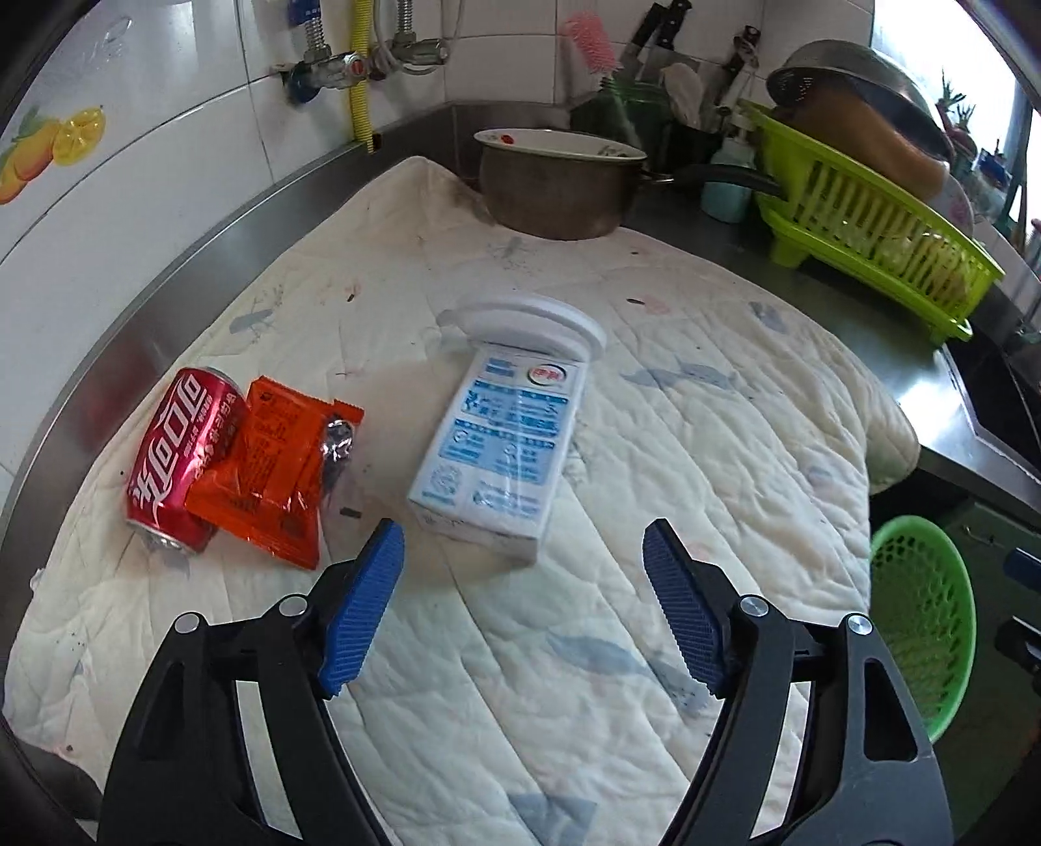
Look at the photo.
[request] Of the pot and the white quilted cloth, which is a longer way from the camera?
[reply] pot
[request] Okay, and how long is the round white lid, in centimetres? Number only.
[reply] 9
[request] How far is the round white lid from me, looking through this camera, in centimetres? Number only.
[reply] 20
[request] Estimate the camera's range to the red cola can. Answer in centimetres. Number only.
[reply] 17
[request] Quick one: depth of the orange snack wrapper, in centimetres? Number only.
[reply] 19
